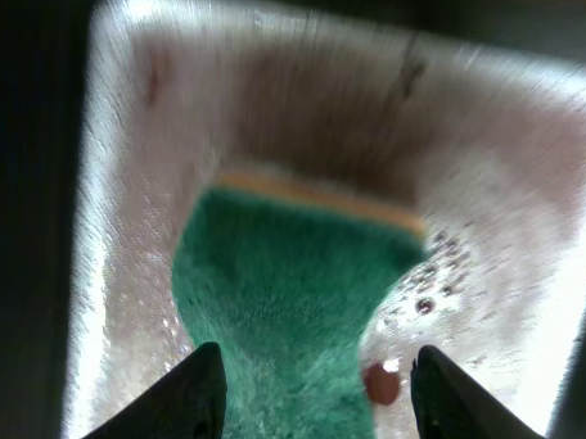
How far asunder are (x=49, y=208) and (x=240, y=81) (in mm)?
76

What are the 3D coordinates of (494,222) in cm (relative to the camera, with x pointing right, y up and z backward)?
(6.6, -0.1, -13.3)

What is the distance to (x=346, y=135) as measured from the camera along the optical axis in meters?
0.13

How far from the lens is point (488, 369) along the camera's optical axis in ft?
0.47

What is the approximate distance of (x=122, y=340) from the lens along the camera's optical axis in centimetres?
15.0

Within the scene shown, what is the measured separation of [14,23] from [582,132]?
0.582ft

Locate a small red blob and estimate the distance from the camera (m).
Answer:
(379, 384), 0.146 m

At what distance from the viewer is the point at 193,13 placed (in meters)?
0.12

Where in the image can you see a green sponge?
(291, 297)

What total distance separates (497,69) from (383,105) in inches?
1.43

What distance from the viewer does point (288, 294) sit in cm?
11.6

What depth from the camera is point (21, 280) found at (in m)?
0.15

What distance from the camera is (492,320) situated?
0.456 ft

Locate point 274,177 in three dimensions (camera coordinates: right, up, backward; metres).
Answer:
(-0.006, 0.013, -0.135)

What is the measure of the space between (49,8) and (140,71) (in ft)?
0.10

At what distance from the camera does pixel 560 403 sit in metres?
0.14
